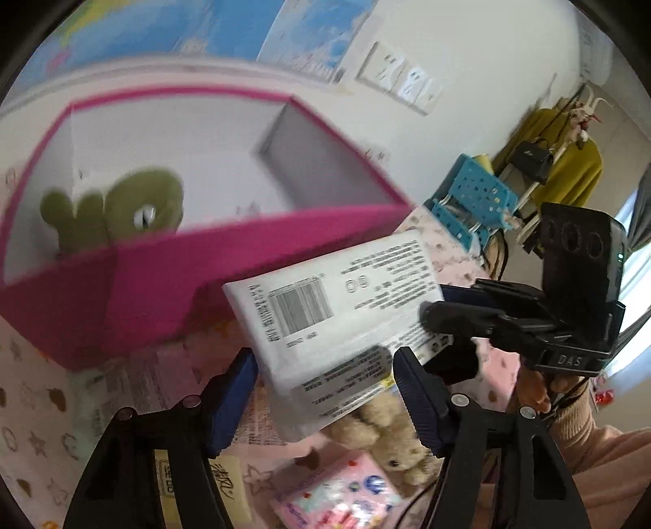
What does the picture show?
A gripper with blue-padded jaws is around a white labelled packet over a bed, with a pink box, a green plush toy, a teddy bear and a second gripper device nearby.

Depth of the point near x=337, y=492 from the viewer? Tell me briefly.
Roughly 11.4 centimeters from the viewpoint.

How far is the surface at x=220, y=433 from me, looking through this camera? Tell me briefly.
Roughly 6.5 centimeters from the viewpoint.

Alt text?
A gripper holds a white packet with a barcode above a patterned pink bedspread, beside a pink-sided box with a green plush toy inside.

